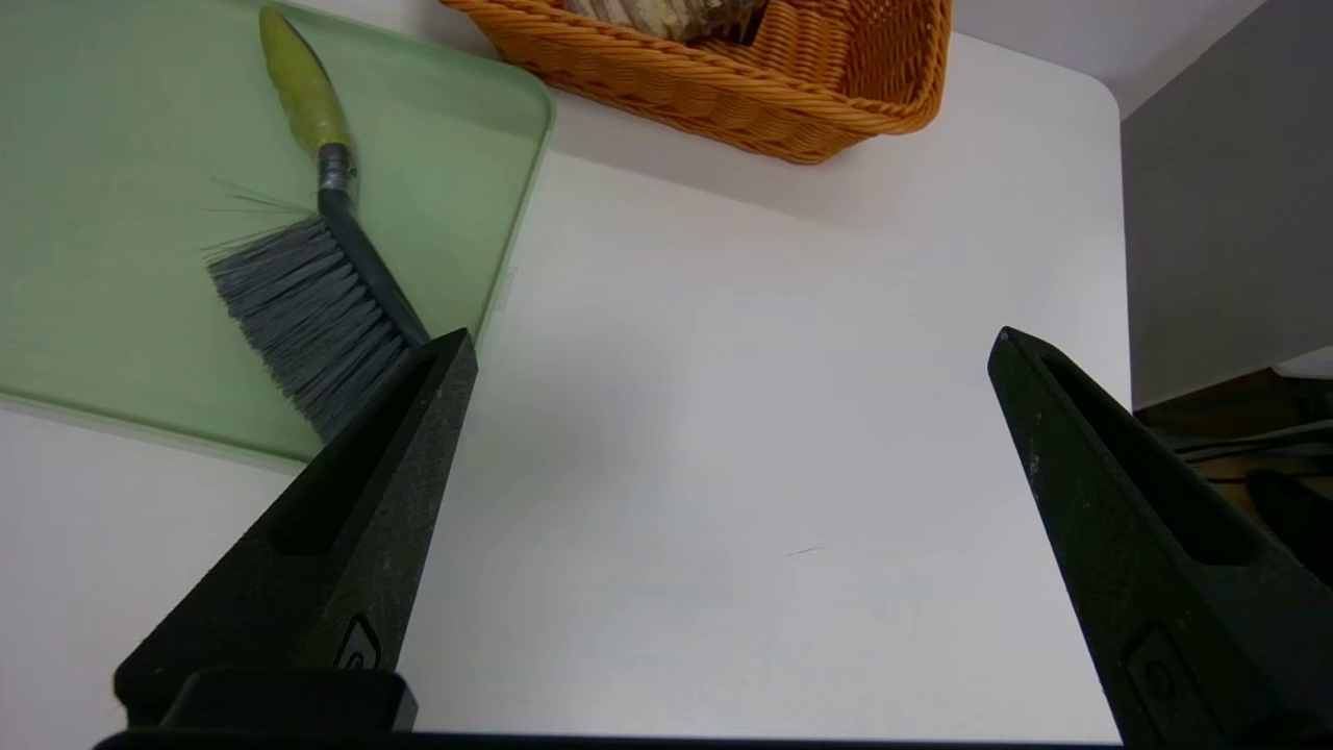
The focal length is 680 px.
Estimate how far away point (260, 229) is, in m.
0.369
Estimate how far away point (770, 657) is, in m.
0.346
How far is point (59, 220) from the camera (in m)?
0.352
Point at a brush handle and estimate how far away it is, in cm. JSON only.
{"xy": [307, 97], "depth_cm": 37.0}
